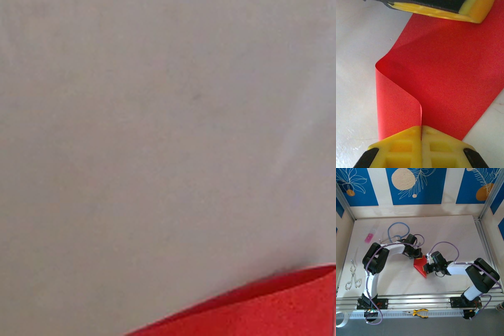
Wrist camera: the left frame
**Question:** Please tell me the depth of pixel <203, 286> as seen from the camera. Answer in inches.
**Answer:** 3.6in

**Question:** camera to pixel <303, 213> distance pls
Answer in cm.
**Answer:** 10.3cm

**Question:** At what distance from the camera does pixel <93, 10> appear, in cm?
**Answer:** 7.3cm

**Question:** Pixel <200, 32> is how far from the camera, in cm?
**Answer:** 8.3cm

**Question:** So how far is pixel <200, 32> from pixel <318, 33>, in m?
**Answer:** 0.022m

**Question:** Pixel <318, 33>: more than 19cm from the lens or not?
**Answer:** No

